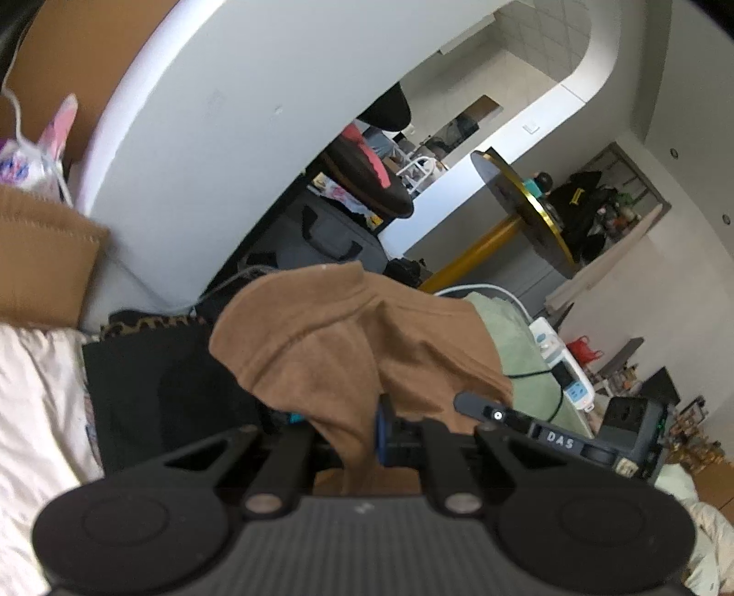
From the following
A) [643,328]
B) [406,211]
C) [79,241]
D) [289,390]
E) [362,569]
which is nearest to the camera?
[362,569]

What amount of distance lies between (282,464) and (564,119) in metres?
2.143

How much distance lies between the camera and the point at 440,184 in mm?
1739

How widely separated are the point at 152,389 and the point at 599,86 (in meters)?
2.380

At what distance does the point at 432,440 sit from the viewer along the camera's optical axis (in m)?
0.088

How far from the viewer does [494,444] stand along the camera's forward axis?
8.2cm

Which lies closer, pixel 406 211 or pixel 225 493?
pixel 225 493

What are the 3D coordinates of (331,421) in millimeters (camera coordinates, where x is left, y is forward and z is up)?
(9, 95, -29)

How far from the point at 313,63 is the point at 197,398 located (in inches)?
16.23

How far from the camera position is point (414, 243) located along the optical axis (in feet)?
5.965

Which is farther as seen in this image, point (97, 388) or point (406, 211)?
point (406, 211)

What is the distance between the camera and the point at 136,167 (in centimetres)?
28.7

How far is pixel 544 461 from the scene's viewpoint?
0.074 m

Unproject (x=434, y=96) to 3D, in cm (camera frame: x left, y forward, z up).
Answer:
(-60.6, 236.1, 191.8)

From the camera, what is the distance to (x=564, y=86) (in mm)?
1372

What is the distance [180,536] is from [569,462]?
0.088m

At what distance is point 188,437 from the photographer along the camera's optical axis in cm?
32.4
